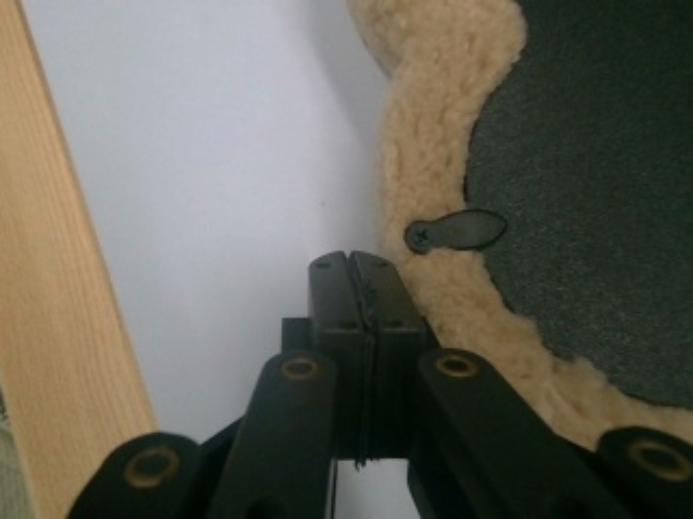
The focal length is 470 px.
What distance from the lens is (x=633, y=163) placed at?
0.356 feet

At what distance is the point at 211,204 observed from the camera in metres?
0.13

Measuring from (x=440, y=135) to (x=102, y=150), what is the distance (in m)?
0.10

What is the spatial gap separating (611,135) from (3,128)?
178mm

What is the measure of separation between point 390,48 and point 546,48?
36mm

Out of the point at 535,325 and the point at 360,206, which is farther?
the point at 360,206

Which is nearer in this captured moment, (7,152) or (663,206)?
(663,206)

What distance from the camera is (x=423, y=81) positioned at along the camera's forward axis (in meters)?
0.11

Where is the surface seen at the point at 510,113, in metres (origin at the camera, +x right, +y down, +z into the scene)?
(0.037, -0.033, 0.109)

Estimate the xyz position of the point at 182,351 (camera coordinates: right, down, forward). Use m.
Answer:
(-0.045, 0.025, 0.126)

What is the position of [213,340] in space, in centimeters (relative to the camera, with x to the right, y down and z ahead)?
(-3.7, 2.2, 12.7)

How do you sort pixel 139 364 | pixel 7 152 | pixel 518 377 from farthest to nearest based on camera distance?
pixel 7 152
pixel 139 364
pixel 518 377

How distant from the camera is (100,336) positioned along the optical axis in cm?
13.9

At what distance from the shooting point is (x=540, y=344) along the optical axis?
4.03 inches

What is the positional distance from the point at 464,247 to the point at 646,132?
4.8 centimetres

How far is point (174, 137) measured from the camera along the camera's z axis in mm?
135

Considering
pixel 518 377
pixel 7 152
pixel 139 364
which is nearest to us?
pixel 518 377

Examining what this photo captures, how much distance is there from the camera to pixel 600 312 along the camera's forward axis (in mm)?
104

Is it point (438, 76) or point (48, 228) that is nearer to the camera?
point (438, 76)

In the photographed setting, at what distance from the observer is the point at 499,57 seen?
0.11 meters

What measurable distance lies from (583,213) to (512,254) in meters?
0.02

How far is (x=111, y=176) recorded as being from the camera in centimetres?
13.2

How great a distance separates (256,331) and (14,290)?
8.3 cm
